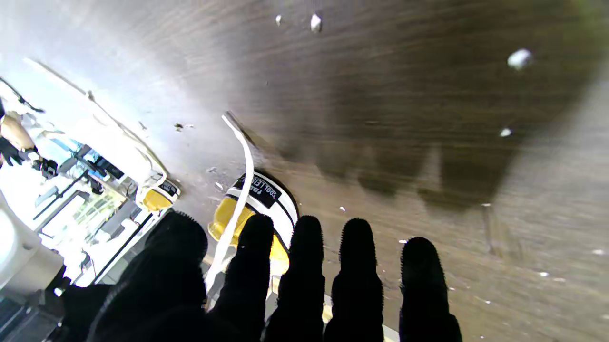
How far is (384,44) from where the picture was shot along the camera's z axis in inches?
3.70

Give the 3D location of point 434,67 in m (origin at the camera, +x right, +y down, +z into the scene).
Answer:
(0.049, -0.041, 0.091)

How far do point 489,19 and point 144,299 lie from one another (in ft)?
0.373

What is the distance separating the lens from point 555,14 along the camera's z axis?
0.211 feet

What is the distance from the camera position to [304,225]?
121 mm

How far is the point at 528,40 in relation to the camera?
0.071 meters

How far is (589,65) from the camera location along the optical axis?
6.8 cm

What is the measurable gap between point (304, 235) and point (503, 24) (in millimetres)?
98

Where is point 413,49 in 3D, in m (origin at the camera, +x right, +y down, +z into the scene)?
(0.041, -0.047, 0.090)

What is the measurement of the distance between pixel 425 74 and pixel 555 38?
0.034 meters

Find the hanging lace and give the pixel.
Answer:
[248, 161]

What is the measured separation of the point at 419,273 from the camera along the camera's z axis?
0.103 m

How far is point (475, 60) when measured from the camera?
0.270 ft

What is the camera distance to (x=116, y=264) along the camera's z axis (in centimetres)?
108.2

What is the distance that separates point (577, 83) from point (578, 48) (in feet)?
0.036
